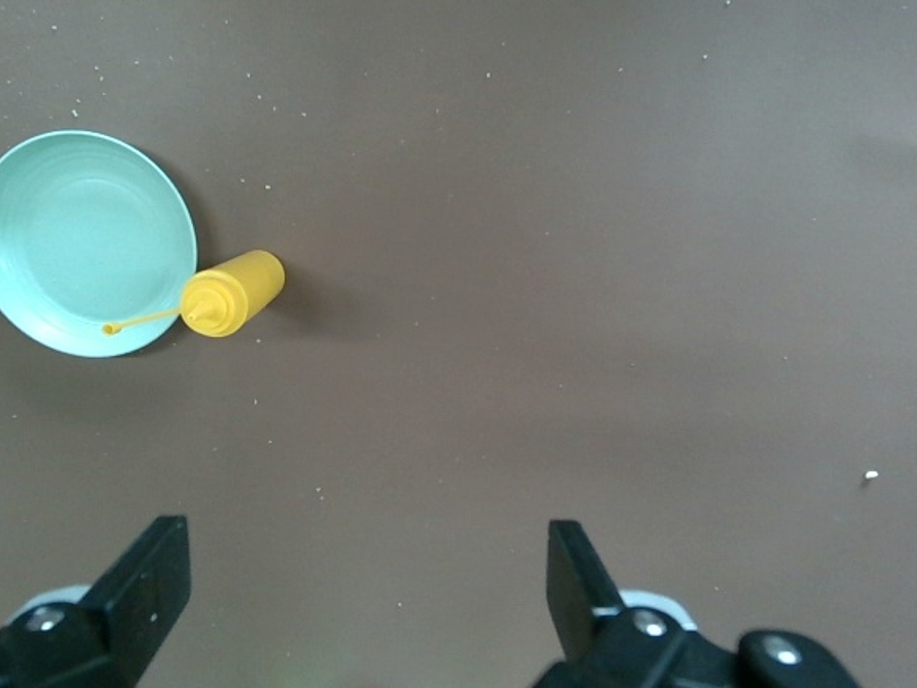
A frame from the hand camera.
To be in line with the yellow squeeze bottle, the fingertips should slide 0.119 metres to the left.
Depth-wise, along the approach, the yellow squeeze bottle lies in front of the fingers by 0.272 metres.
